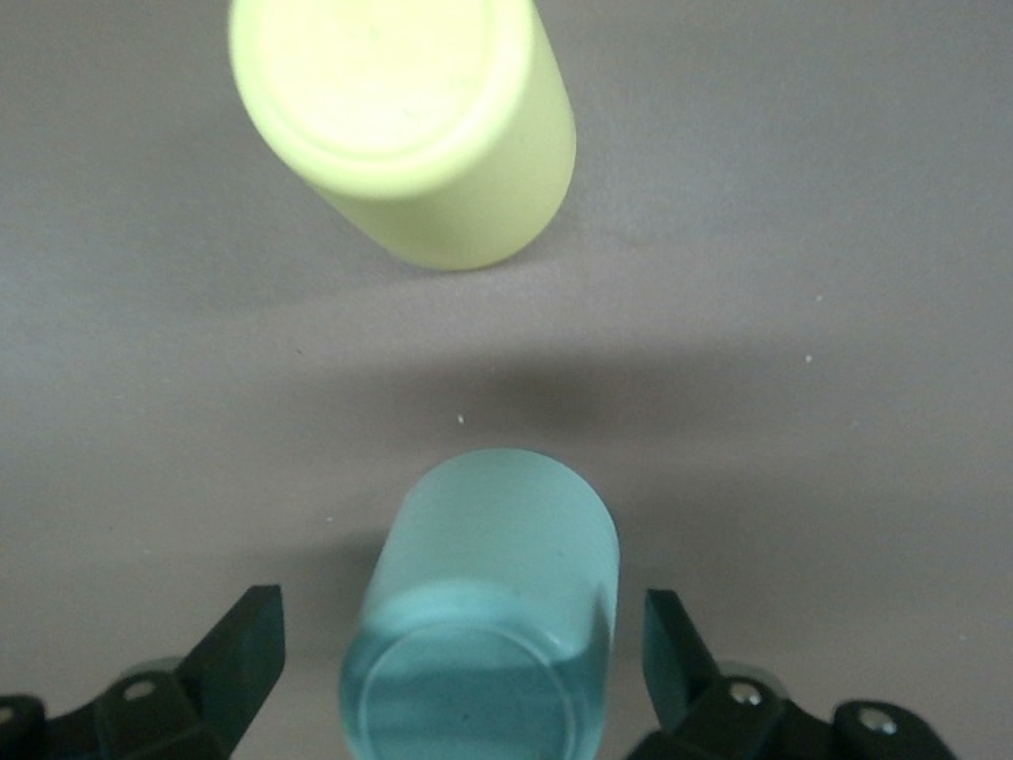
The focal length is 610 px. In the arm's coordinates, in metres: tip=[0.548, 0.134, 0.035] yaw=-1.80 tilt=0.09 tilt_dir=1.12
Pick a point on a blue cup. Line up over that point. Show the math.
Blue cup: pixel (477, 657)
Spot straight below the gripper: (470, 605)
Offset right in the image ≈ 0.008 m
Offset up in the image ≈ 0.010 m, ignoring height (the point only appears below the landing spot because of the viewpoint)
Image right, in the arm's axes = (cos(yaw), sin(yaw)) = (cos(-1.80), sin(-1.80)) = (-0.227, -0.974)
Image up, in the arm's axes = (-sin(yaw), cos(yaw)) = (0.974, -0.227)
Move = offset right × image right + offset up × image up = 0.008 × (-0.227, -0.974) + 0.010 × (0.974, -0.227) = (0.008, -0.010) m
Target = tip + move = (0.548, 0.134) + (0.008, -0.010) = (0.556, 0.124) m
Distance to move = √(0.008² + (-0.010)²) = 0.013 m
Lined up before moving (within 0.02 m)? 0.013 < 0.02, so yes
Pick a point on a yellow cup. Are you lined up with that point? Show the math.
Yellow cup: pixel (420, 111)
Spot straight below the gripper: (470, 605)
Offset right in the image ≈ -0.001 m
Offset up in the image ≈ 0.114 m
Image right, in the arm's axes = (cos(yaw), sin(yaw)) = (cos(-1.80), sin(-1.80)) = (-0.227, -0.974)
Image up, in the arm's axes = (-sin(yaw), cos(yaw)) = (0.974, -0.227)
Move = offset right × image right + offset up × image up = -0.001 × (-0.227, -0.974) + 0.114 × (0.974, -0.227) = (0.111, -0.025) m
Target = tip + move = (0.548, 0.134) + (0.111, -0.025) = (0.659, 0.109) m
Distance to move = √(0.111² + (-0.025)²) = 0.114 m
Lined up (within 0.02 m)? 0.114 ≥ 0.02, so no
